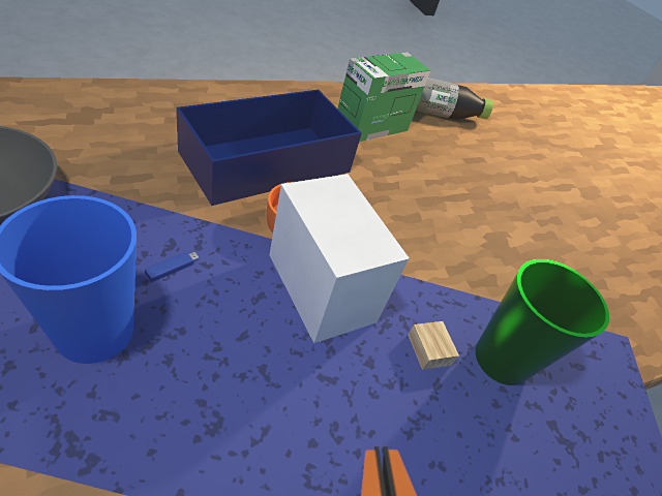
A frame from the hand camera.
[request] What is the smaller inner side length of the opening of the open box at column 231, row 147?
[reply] 9.4 centimeters
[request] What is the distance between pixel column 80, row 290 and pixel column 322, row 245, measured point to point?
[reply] 16.8 centimeters
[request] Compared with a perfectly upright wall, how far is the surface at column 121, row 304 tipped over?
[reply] 6 degrees
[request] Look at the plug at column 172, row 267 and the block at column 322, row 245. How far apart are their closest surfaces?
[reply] 6.9 centimeters
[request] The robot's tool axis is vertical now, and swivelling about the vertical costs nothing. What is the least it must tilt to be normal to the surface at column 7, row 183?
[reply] 3 degrees
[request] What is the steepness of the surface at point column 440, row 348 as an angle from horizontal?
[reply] 0 degrees
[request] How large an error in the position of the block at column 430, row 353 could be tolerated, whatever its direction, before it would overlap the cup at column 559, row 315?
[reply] 2.6 centimeters
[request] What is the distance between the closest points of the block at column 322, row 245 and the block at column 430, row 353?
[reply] 3.1 centimeters
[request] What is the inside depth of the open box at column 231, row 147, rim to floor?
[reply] 5.6 centimeters
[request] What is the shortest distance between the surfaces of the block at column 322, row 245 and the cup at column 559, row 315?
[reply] 8.7 centimeters
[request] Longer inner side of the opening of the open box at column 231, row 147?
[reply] 18.0 centimeters
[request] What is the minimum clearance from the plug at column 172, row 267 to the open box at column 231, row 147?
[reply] 7.2 centimeters
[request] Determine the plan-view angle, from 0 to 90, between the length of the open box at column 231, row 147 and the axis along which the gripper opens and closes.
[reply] 32 degrees
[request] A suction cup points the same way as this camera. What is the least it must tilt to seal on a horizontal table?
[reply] 44 degrees
